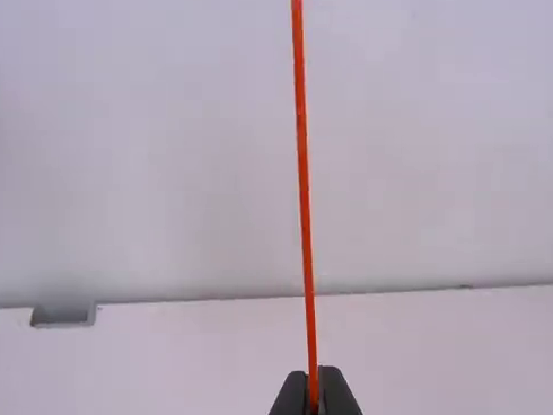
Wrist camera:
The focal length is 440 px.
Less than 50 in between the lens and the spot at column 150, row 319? yes
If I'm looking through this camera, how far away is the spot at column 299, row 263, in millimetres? 585
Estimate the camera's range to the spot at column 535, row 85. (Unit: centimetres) 50.4
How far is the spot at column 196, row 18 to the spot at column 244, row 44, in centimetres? 4.6
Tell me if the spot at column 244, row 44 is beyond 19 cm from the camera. yes
